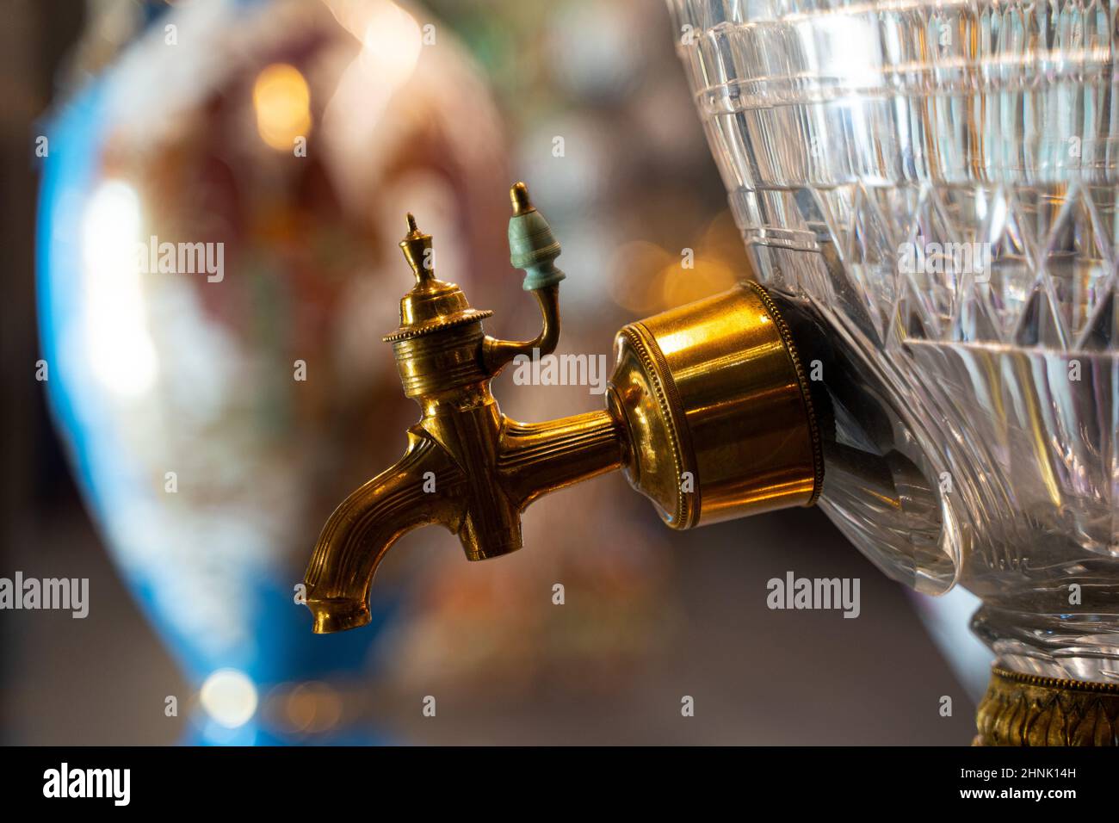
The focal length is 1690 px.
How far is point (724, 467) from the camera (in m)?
0.39
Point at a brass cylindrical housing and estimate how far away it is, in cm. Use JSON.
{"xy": [717, 411], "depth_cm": 38.8}
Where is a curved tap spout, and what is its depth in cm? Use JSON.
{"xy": [379, 531], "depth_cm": 39.4}
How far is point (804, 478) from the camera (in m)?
0.40
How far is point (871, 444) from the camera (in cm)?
38.8
